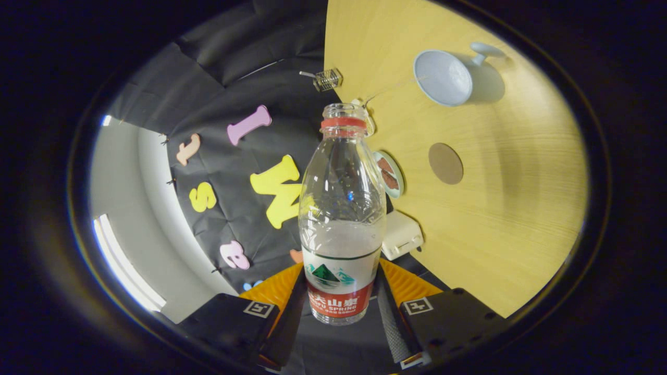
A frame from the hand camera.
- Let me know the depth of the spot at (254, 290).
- 0.086 m
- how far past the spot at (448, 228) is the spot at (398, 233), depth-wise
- 0.164 m
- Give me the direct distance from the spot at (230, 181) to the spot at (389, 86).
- 0.962 m
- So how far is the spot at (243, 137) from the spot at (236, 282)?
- 1.182 m
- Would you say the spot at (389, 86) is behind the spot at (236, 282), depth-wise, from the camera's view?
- No
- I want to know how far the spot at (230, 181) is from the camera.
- 0.869 m
